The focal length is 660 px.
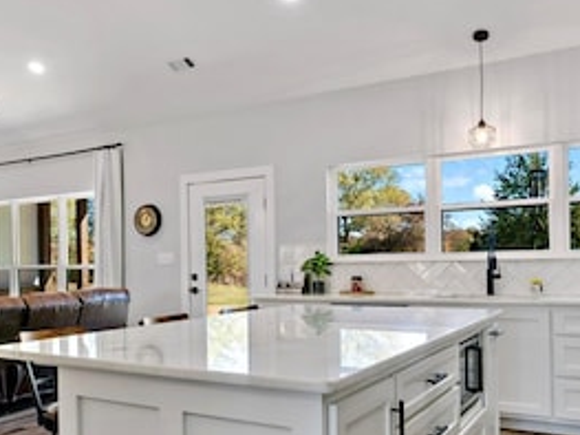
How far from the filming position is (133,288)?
23.1ft

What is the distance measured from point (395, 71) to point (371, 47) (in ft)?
1.21

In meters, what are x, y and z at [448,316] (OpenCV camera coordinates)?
(0.72, 0.47, 3.27)

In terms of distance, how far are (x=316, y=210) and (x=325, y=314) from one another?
2857 mm

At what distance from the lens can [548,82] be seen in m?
5.38

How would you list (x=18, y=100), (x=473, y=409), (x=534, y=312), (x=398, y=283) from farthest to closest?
(x=18, y=100)
(x=398, y=283)
(x=534, y=312)
(x=473, y=409)

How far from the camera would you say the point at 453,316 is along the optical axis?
3.27 m

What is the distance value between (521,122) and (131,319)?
4210 millimetres

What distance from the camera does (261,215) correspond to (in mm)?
6371

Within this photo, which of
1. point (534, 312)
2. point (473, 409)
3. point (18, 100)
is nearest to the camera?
point (473, 409)

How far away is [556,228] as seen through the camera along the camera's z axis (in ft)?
17.5

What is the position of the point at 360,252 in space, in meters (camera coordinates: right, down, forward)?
(0.58, 0.32, 6.01)

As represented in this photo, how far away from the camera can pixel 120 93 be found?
6.57 m

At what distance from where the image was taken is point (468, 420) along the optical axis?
2.95m

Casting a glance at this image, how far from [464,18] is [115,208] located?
391 centimetres

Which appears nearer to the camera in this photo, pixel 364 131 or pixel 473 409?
pixel 473 409

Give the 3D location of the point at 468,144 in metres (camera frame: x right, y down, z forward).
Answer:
(1.34, -0.55, 5.60)

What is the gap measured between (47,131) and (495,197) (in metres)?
4.92

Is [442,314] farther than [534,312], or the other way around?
[534,312]

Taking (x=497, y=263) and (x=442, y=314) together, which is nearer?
(x=442, y=314)

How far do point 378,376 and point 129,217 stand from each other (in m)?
5.63

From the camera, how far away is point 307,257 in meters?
6.14

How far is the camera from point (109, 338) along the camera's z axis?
227cm
